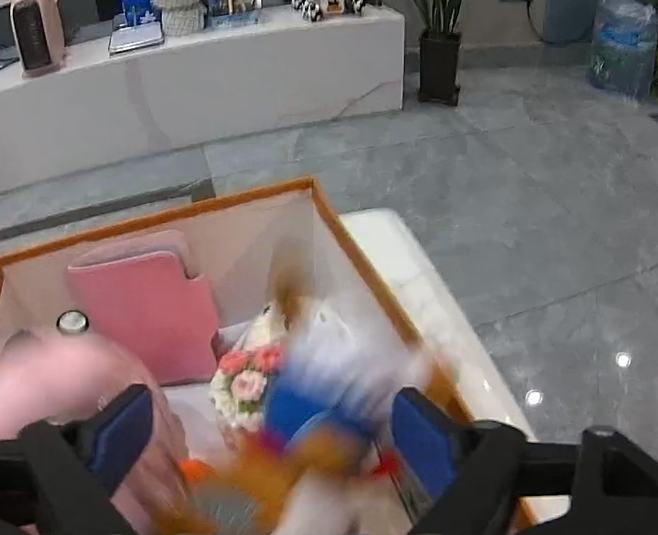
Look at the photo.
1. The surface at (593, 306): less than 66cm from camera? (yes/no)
No.
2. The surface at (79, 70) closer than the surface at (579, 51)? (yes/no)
Yes.
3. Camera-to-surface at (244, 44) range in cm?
130.7cm.
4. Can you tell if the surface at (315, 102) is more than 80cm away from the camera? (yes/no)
Yes.
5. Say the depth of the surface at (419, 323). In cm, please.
39.4cm.
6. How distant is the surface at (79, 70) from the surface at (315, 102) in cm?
66.8cm.
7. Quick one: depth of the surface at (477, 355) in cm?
36.7cm.
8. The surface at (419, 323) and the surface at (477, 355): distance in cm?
5.1cm.
